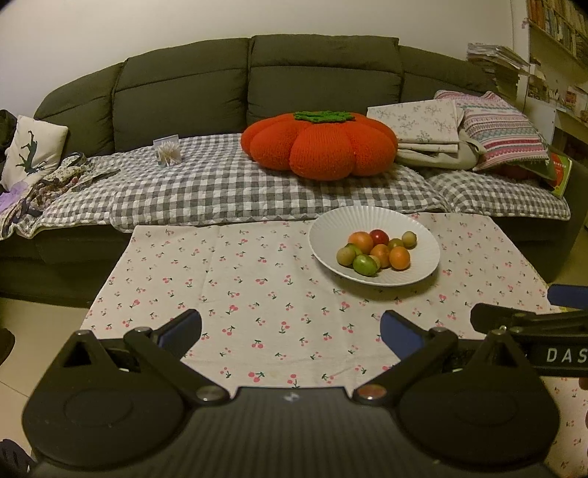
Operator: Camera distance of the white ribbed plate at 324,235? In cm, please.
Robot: 45.0 cm
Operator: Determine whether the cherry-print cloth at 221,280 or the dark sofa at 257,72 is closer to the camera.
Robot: the cherry-print cloth
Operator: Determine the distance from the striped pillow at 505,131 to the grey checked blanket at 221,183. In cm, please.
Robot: 81.5 cm
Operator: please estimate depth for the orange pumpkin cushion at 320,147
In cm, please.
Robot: 50.6 cm
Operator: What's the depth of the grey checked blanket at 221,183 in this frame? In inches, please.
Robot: 21.5 in
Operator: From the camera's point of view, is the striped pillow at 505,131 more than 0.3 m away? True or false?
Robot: true
